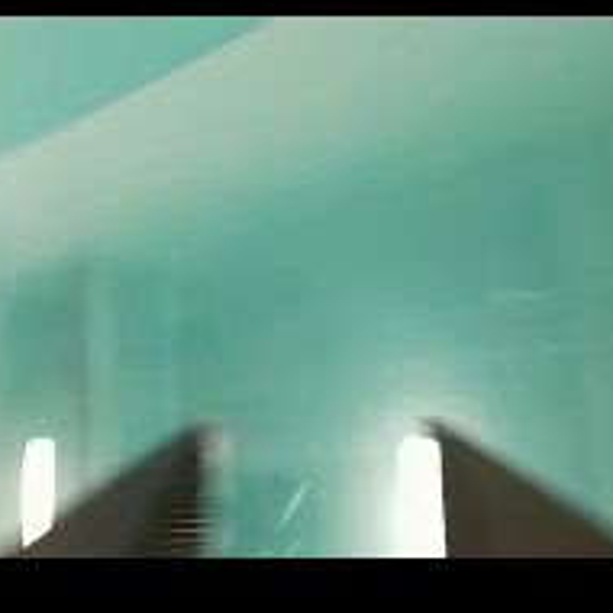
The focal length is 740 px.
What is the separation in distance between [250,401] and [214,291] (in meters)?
0.088

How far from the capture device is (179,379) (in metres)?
0.563

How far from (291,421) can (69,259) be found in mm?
257

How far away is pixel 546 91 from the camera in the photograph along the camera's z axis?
1.424ft

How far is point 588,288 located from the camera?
1.379 ft

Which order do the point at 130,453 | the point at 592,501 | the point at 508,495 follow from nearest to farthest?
the point at 508,495
the point at 592,501
the point at 130,453

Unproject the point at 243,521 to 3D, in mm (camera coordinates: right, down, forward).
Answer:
(-44, 151, 515)

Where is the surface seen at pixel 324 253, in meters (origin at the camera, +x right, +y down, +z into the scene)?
(0.012, -0.037, 0.511)

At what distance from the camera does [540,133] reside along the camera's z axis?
44.8cm

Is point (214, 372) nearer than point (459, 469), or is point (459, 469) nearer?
point (459, 469)

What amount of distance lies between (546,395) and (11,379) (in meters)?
0.455

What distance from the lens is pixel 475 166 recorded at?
0.465m

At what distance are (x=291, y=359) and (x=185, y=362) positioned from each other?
0.304 feet

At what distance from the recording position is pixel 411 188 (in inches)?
19.06

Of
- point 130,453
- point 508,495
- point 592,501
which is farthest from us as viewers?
point 130,453

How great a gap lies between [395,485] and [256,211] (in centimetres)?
21.8

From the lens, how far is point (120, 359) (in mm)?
590

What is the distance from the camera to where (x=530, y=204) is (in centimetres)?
44.3

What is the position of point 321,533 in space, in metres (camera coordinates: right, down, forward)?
(0.010, 0.151, 0.486)

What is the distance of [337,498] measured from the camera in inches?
19.07

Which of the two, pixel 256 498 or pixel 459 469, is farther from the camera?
pixel 256 498

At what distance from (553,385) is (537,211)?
0.102 metres

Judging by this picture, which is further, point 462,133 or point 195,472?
point 462,133
